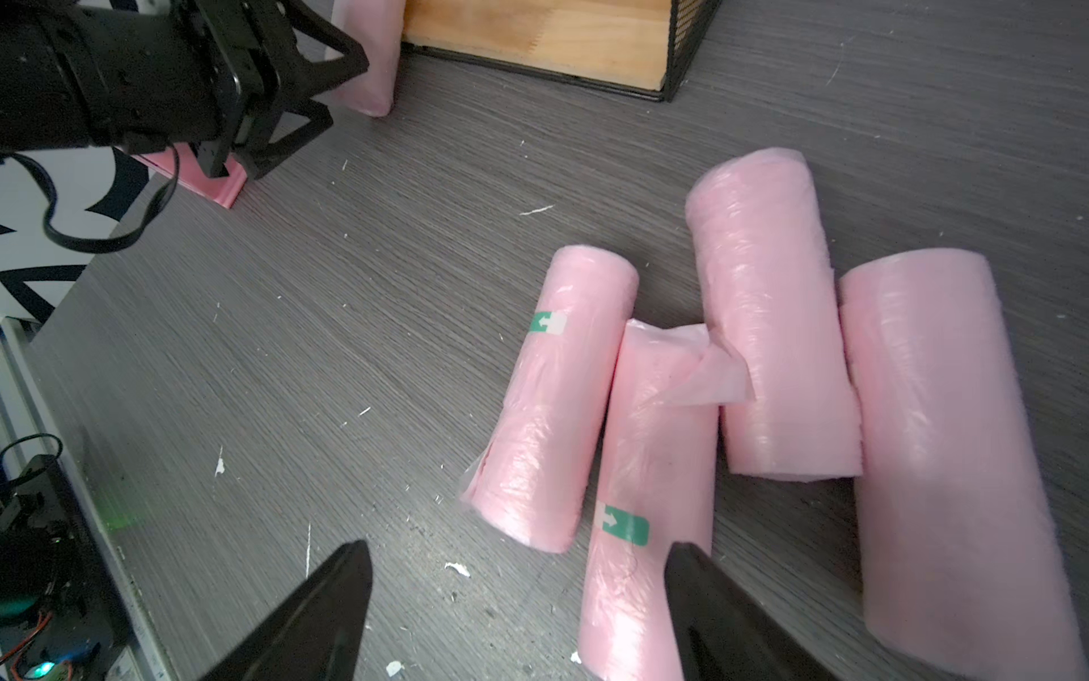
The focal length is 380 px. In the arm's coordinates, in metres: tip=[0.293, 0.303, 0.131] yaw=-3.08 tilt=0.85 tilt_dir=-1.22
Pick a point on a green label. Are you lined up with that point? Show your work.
Green label: at (621, 523)
Spot straight below the gripper: (585, 528)
Gap right in the picture: about 0.017 m
Gap up in the picture: about 0.004 m
Picture right, in the arm's axes = (cos(yaw), sin(yaw)) = (cos(-3.08), sin(-3.08)) = (-0.998, -0.062)
Picture up, in the arm's axes = (-sin(yaw), cos(yaw)) = (0.062, -0.998)
Move = gap right * picture right + gap up * picture up = 0.017 * (-0.998, -0.062) + 0.004 * (0.062, -0.998) = (-0.017, -0.005) m
Goal = tip + move = (0.293, 0.303) + (-0.017, -0.005) = (0.276, 0.298) m
Distance to move = sqrt((-0.017)^2 + (-0.005)^2) = 0.018 m
Lined up (within 0.02 m)? 0.018 < 0.02, so yes
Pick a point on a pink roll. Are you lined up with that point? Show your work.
Pink roll: at (754, 218)
Spot straight below the gripper: (585, 528)
Gap right in the picture: about 0.086 m
Gap up in the picture: about 0.124 m
Picture right, in the arm's axes = (cos(yaw), sin(yaw)) = (cos(-3.08), sin(-3.08)) = (-0.998, -0.062)
Picture up, in the arm's axes = (-sin(yaw), cos(yaw)) = (0.062, -0.998)
Move = gap right * picture right + gap up * picture up = 0.086 * (-0.998, -0.062) + 0.124 * (0.062, -0.998) = (-0.078, -0.129) m
Goal = tip + move = (0.293, 0.303) + (-0.078, -0.129) = (0.215, 0.174) m
Distance to move = sqrt((-0.078)^2 + (-0.129)^2) = 0.151 m
Lined up (within 0.02 m)? 0.151 >= 0.02, so no
